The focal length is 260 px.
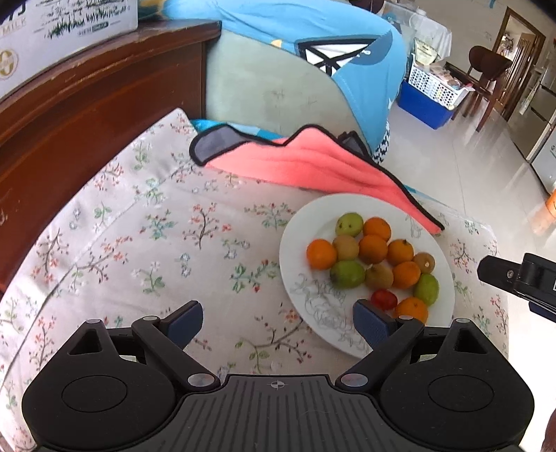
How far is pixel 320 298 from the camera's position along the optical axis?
0.739 feet

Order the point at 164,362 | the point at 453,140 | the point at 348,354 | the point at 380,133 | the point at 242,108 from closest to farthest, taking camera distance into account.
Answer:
1. the point at 164,362
2. the point at 348,354
3. the point at 380,133
4. the point at 242,108
5. the point at 453,140

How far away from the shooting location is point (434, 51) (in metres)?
1.10

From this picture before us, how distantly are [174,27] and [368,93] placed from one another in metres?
0.28

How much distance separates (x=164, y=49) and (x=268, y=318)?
1.108 ft

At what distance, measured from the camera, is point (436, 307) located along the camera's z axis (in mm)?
228

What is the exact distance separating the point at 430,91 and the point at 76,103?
5.734ft

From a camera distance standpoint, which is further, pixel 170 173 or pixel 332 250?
pixel 170 173

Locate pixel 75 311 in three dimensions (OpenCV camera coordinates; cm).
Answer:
(-19.6, 7.9, 18.6)

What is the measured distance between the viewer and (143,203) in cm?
28.4

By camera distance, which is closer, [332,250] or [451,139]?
[332,250]

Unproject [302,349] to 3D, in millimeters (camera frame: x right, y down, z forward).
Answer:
(20, 103, 200)

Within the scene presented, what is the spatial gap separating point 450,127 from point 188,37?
77.22 inches

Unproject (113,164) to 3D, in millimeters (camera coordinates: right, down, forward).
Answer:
(-199, -77, 266)

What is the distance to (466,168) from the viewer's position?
1.18 meters

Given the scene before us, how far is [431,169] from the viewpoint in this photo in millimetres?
1068

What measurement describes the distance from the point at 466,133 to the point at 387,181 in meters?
1.95

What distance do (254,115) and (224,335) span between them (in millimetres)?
358

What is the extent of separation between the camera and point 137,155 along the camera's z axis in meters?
0.29

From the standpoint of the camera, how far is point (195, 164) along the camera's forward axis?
1.122 ft

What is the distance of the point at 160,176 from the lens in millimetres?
310

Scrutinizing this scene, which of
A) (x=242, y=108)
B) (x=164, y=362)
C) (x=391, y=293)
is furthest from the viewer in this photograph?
(x=242, y=108)

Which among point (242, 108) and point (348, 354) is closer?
point (348, 354)
